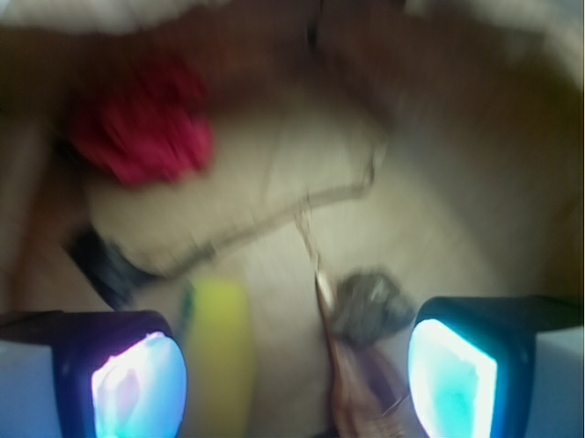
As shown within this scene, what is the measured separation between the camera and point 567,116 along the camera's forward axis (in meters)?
0.095

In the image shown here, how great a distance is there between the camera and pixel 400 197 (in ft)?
0.513

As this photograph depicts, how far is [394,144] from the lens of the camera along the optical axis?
0.161 metres

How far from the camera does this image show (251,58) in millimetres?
166

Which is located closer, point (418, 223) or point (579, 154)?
point (579, 154)

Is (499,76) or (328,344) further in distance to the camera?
(328,344)

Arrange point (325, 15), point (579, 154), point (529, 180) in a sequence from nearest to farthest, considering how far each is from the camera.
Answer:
point (579, 154)
point (529, 180)
point (325, 15)

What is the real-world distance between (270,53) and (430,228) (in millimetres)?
132

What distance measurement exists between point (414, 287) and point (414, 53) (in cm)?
11.2

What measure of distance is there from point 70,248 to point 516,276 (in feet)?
0.710

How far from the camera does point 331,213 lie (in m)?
0.154

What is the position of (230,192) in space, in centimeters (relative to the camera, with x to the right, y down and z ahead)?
(-2.4, -1.6, 15.5)

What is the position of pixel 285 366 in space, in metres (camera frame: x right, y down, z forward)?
(0.003, 0.067, 0.139)

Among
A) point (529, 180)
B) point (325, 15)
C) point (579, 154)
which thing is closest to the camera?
point (579, 154)

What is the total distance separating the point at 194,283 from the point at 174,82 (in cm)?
9.3

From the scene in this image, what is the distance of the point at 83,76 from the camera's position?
4.45 inches

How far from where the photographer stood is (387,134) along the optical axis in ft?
0.529

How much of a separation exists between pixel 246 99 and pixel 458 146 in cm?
11.4

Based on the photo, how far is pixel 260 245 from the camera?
5.91 inches

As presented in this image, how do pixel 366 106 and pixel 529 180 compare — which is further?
pixel 366 106

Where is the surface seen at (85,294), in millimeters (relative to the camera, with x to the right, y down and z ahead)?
(-91, 34, 138)

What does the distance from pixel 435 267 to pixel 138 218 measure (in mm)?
151

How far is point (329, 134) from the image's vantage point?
16.2cm
